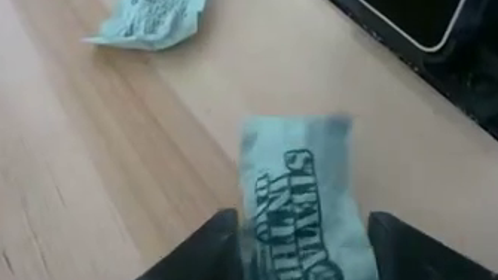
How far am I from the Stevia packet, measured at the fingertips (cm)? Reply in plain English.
That's about 1.4 cm.

